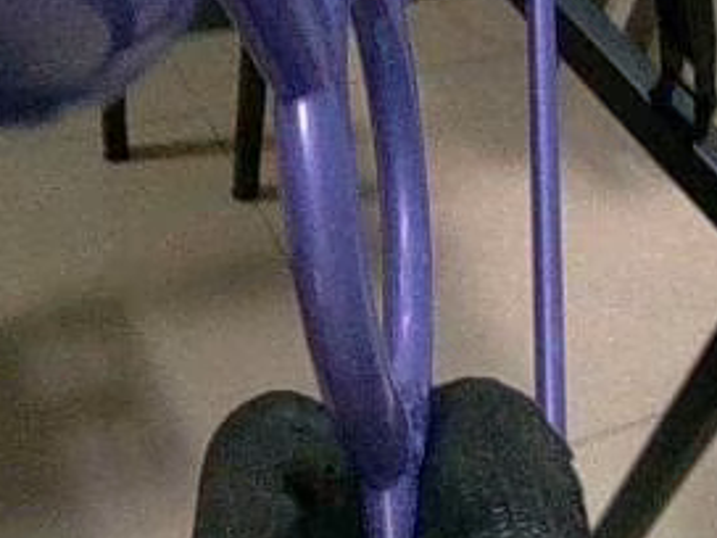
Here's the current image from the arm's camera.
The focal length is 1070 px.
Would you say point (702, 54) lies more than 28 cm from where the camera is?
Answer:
Yep.
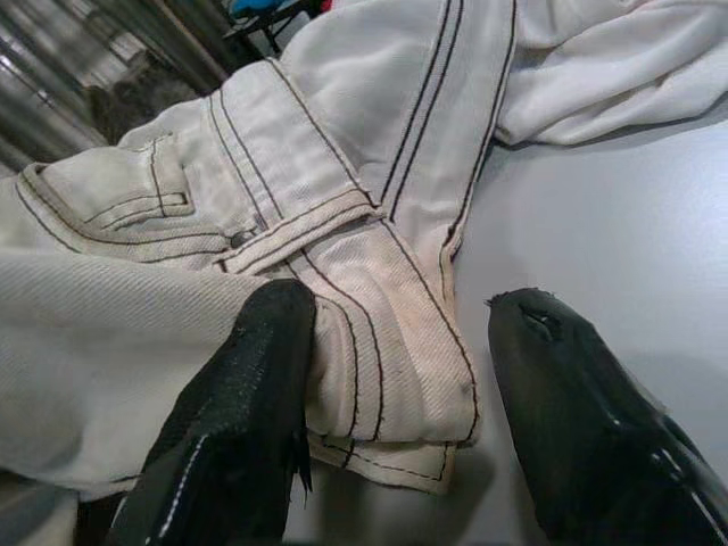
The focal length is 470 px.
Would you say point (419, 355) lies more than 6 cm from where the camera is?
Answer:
Yep.
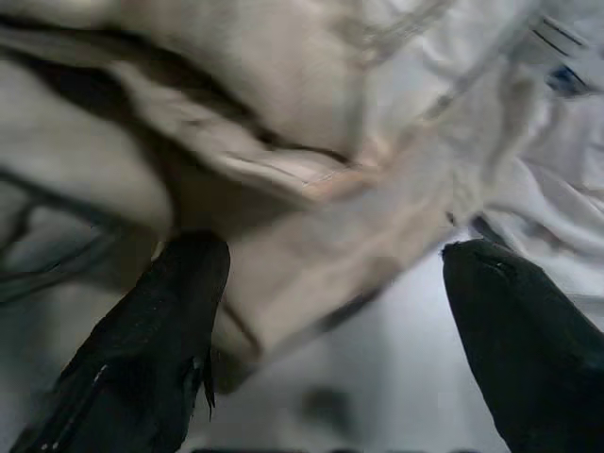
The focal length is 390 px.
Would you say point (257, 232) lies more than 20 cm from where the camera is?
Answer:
Nope.
